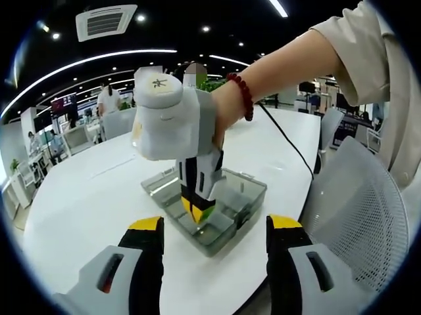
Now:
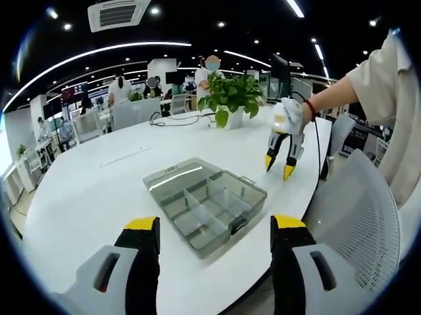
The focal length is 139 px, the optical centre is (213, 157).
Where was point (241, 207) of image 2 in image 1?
[242, 201]
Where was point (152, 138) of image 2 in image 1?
hidden
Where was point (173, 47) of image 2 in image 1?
[159, 54]
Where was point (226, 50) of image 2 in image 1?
[211, 55]
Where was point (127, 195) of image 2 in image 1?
[126, 201]
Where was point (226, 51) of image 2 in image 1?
[212, 55]
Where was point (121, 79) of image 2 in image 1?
[110, 87]
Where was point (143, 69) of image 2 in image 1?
[129, 78]
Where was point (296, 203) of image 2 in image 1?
[295, 194]
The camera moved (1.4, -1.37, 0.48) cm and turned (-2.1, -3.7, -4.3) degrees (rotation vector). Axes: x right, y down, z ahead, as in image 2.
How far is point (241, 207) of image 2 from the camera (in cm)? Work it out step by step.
Match in image 1: (242, 201)
Lens distortion: small
Corrected for the turn = (242, 201) rotated by (2.1, 3.7, 4.3) degrees = (248, 198)
Parallax in y = 198 - 207 = -9 px, too small to triangulate
Depth by eye ≈ 21.7 cm
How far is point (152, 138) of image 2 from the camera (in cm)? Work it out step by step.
Match in image 1: hidden, so can't triangulate
Depth by eye ≈ 64.6 cm
